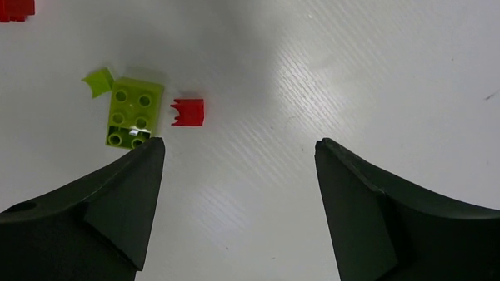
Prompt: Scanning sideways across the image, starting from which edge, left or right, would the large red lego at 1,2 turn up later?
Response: right

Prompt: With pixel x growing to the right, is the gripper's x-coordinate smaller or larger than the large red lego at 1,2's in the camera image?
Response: larger

